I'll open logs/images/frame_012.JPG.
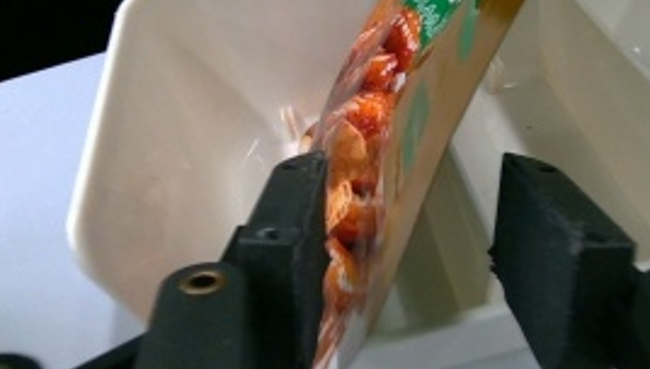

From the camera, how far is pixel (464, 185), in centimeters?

21.1 cm

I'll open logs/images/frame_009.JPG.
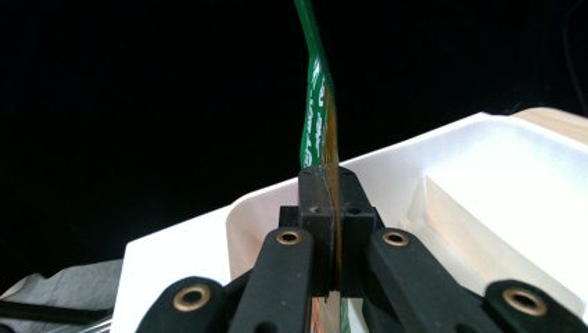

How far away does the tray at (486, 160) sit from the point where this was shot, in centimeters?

25.5 cm

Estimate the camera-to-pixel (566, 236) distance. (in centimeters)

21.5 cm

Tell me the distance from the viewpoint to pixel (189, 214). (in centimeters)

105.5 cm

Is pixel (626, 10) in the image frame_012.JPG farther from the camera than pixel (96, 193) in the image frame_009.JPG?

No

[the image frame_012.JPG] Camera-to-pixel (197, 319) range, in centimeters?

6.4 cm

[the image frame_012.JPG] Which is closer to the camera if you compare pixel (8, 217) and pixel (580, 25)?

Pixel (580, 25)

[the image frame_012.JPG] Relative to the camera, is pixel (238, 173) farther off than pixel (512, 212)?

Yes

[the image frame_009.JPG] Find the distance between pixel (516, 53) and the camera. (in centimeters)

103.3 cm

